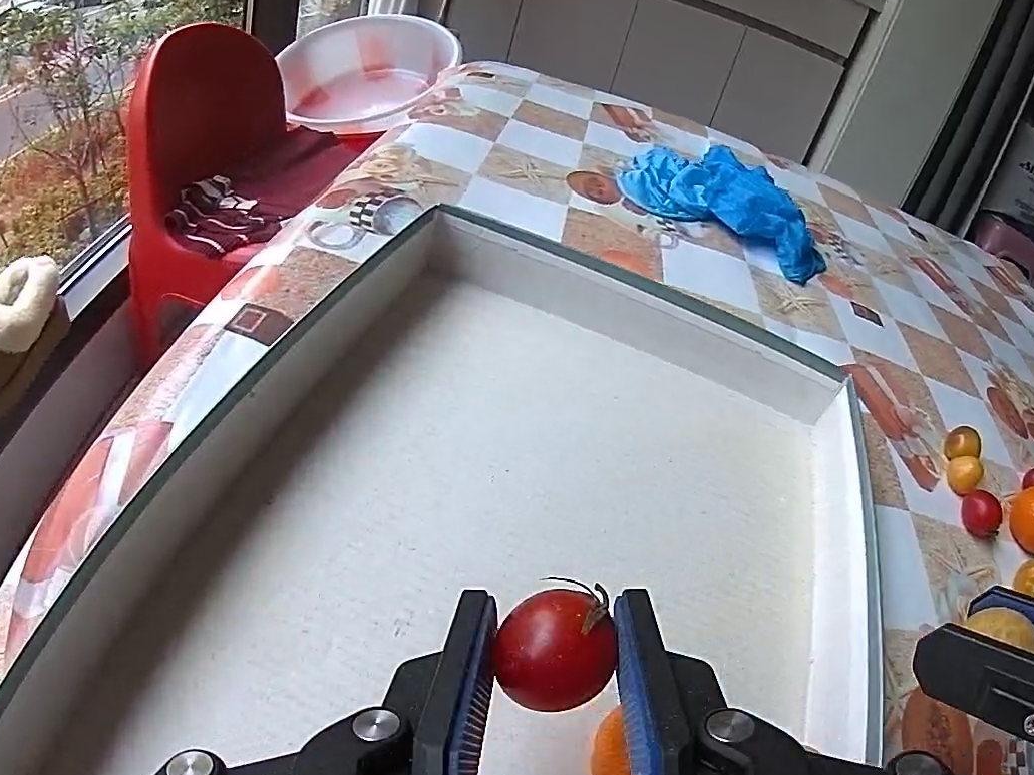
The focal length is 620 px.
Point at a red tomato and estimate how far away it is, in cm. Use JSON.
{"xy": [556, 649], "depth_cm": 10.9}
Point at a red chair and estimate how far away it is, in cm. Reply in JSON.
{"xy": [200, 135], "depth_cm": 68.8}
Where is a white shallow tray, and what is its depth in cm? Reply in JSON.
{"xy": [450, 406], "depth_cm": 23.2}
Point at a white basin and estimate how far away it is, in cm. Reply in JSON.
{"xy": [370, 70], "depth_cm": 112.6}
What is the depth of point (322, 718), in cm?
14.3
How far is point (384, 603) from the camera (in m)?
0.171
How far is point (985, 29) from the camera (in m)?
1.016
